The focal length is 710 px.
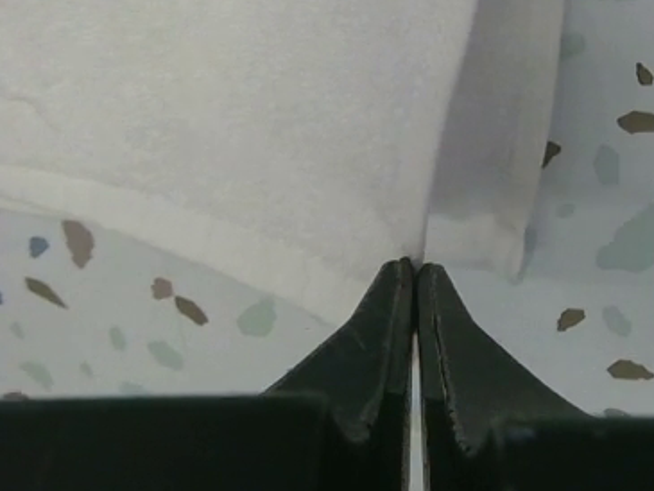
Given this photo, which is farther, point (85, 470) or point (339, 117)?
point (339, 117)

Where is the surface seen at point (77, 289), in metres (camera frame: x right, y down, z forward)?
(-0.090, 0.015, 0.273)

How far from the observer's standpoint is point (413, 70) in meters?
0.18

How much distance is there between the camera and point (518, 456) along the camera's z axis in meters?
0.03

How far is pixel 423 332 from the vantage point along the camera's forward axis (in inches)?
4.14

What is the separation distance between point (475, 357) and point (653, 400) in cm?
14.6

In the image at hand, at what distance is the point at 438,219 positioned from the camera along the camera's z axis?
201mm

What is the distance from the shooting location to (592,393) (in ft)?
0.71

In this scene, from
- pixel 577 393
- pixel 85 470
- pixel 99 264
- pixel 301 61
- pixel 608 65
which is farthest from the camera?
pixel 99 264

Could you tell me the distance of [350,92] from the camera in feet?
0.63

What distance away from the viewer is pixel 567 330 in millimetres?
207

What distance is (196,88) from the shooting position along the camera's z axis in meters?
0.21

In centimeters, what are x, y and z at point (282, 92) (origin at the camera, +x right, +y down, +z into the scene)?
(-1.2, -4.3, 19.8)

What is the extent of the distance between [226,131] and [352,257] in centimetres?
5.3

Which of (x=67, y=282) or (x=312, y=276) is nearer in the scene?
(x=312, y=276)

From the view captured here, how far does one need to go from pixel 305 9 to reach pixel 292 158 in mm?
43

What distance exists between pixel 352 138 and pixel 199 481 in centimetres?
17.0

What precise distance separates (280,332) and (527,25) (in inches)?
5.27

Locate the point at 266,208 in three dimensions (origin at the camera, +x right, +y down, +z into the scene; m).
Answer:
(-0.018, -0.011, 0.219)

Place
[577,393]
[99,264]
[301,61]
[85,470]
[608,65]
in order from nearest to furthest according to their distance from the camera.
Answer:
[85,470] < [608,65] < [301,61] < [577,393] < [99,264]

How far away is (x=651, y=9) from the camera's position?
0.15m

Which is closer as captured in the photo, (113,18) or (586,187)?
(586,187)
